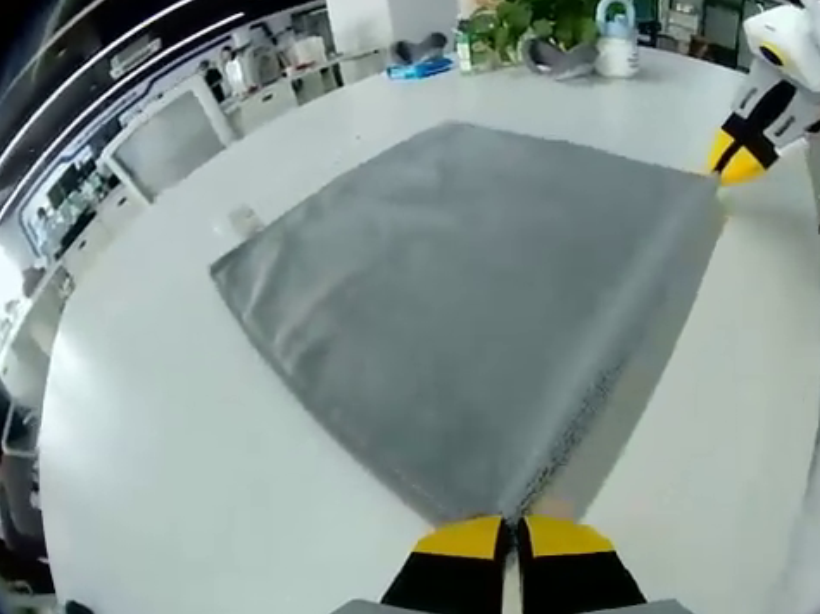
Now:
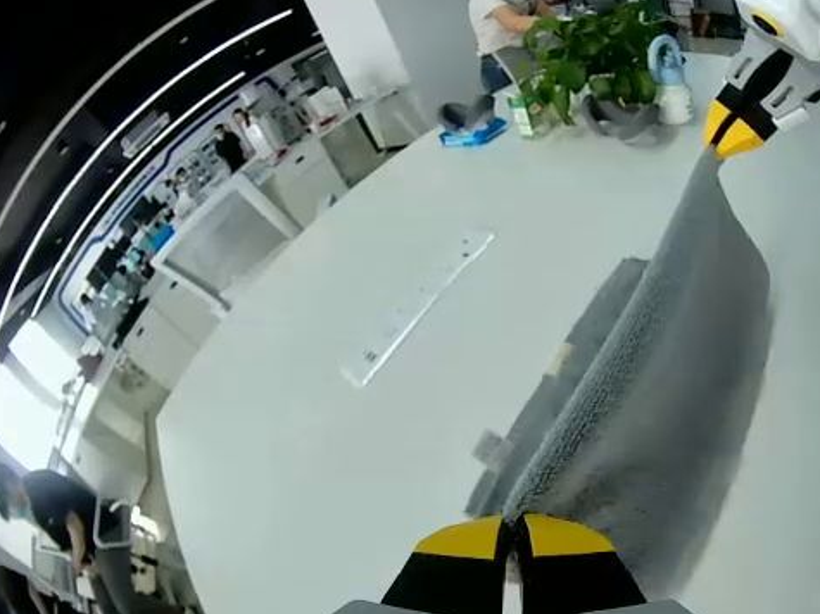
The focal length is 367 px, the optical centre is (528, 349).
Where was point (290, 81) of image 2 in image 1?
[285, 31]
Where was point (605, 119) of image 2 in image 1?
[544, 64]
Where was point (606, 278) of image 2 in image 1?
[477, 149]
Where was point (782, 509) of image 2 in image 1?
[645, 376]
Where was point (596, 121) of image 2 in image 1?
[535, 63]
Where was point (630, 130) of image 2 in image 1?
[563, 65]
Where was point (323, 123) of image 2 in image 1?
[300, 67]
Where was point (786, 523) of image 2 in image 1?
[651, 397]
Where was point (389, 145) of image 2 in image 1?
hidden
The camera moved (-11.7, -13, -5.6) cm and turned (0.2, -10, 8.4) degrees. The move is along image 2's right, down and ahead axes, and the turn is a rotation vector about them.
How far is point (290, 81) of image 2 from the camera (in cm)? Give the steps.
In image 1: (285, 31)
Lens distortion: too large to triangulate
Depth by eye ≈ 380.6 cm
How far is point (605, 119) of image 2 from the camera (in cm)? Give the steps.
In image 1: (544, 64)
Lens distortion: too large to triangulate
Depth by eye ≈ 67.9 cm
